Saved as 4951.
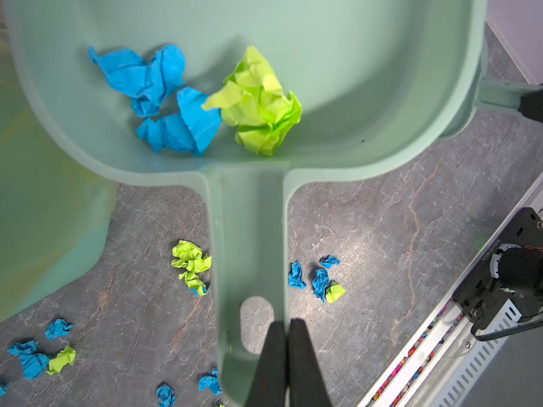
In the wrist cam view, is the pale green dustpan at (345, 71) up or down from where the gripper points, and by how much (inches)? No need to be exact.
Up: 3 inches.
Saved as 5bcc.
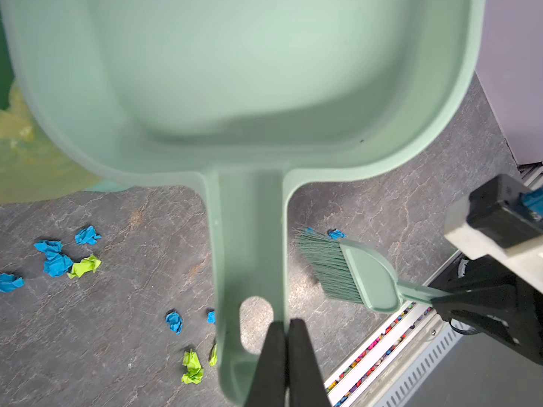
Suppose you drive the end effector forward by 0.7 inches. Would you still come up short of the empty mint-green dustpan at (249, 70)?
Yep.
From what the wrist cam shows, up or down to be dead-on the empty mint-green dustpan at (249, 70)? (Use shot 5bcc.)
Up.
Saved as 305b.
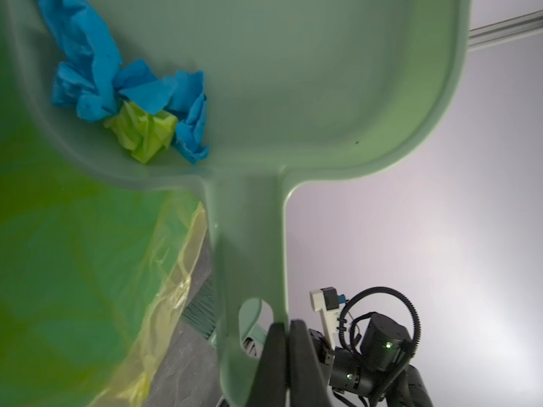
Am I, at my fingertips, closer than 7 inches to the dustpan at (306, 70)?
Yep.
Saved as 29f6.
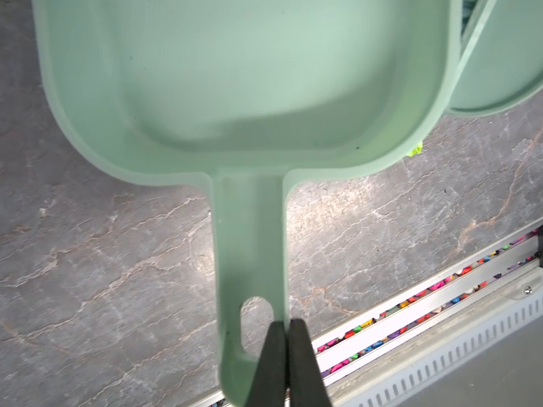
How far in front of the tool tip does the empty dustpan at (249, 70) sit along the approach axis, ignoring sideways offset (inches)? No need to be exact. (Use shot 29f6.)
About 3 inches.
